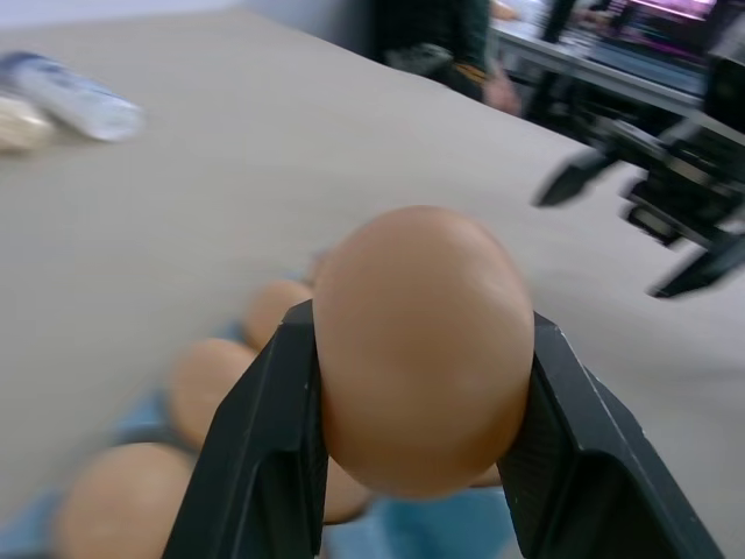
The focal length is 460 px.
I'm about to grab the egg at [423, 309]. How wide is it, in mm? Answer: 32
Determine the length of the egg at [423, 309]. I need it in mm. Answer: 46
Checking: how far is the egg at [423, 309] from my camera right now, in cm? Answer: 6.6
